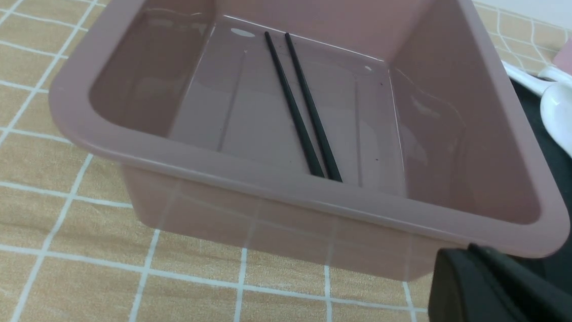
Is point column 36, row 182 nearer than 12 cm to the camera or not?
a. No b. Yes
a. No

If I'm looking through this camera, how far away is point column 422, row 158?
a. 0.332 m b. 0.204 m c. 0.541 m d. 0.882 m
a. 0.332 m

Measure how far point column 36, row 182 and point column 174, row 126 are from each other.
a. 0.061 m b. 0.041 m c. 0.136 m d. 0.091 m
d. 0.091 m

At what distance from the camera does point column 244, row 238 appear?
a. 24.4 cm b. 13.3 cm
a. 24.4 cm

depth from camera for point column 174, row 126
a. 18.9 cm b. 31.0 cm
b. 31.0 cm

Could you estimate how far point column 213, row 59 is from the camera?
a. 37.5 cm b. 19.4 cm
a. 37.5 cm

